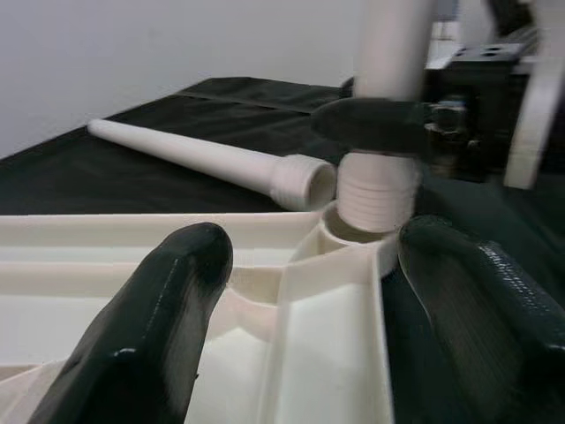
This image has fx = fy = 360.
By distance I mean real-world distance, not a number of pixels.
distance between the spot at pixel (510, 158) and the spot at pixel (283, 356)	129 mm
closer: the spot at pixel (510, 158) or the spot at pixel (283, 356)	The spot at pixel (510, 158)
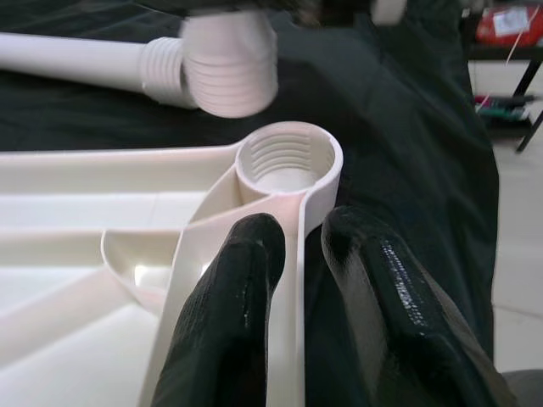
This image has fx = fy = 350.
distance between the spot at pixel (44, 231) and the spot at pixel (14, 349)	50 mm
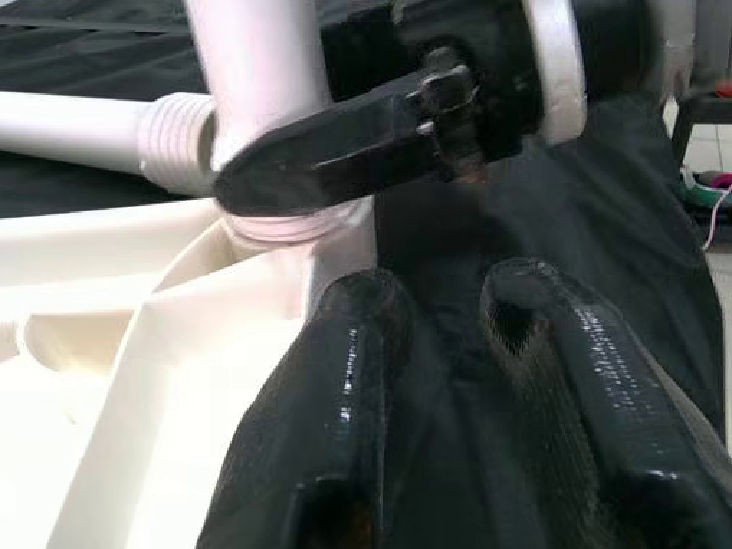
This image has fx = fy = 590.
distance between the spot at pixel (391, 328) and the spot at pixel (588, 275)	152 mm
